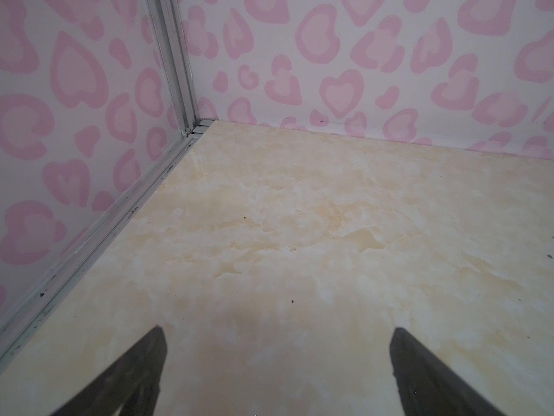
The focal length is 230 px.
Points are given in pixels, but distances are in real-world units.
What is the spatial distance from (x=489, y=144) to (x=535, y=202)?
0.149m

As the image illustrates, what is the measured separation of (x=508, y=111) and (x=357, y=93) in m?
0.238

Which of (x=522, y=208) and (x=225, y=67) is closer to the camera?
(x=522, y=208)

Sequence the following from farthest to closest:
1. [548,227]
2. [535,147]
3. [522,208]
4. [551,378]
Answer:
[535,147] → [522,208] → [548,227] → [551,378]

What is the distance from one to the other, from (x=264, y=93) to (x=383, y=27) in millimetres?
208

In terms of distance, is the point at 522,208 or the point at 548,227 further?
the point at 522,208

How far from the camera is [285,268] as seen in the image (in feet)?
0.749

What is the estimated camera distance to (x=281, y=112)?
44.6cm

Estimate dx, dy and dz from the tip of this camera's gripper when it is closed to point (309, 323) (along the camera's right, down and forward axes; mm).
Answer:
(28, 39, 99)

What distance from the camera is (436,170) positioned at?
1.141ft

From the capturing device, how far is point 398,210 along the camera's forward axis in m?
0.287

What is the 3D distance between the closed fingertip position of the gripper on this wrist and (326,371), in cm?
10.5

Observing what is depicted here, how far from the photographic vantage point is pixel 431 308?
205 millimetres

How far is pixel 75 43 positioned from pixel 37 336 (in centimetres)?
28.7

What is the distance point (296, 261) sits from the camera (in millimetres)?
234

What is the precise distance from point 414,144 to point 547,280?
239mm

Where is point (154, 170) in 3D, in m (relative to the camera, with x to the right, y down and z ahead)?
(-0.212, -0.061, 0.402)

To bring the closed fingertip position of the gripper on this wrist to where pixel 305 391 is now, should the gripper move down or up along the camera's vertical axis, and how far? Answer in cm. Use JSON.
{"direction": "down", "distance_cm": 6.9}

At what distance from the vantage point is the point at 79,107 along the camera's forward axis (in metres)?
0.280

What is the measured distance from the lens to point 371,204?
11.57 inches

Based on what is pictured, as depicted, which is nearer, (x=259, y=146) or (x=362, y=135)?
(x=259, y=146)

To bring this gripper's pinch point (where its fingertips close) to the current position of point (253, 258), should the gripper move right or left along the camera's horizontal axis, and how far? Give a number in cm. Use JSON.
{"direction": "left", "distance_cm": 2.3}

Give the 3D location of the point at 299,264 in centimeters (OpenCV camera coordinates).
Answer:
(2.2, 5.2, 23.2)

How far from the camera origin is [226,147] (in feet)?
1.250

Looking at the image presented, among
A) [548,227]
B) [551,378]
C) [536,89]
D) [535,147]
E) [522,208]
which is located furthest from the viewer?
[535,147]

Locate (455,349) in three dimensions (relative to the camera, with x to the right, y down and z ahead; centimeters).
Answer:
(14.0, 10.4, 18.3)

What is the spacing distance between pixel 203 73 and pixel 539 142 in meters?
0.596
